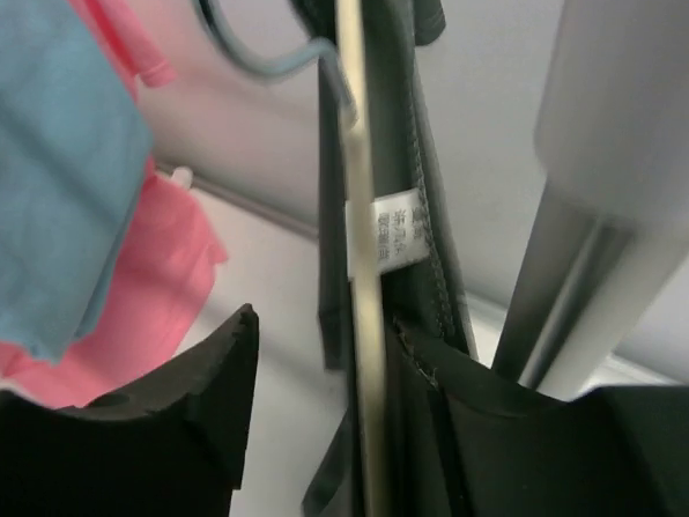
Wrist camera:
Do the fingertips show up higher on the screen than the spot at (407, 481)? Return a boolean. True.
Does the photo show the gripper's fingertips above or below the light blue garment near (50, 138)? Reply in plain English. The gripper's fingertips appear below the light blue garment near (50, 138) in the photo.
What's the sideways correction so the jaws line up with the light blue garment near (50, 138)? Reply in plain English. The lateral move that lines the hand up with the light blue garment is 22.8 cm to the left.
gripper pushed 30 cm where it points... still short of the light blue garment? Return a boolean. False
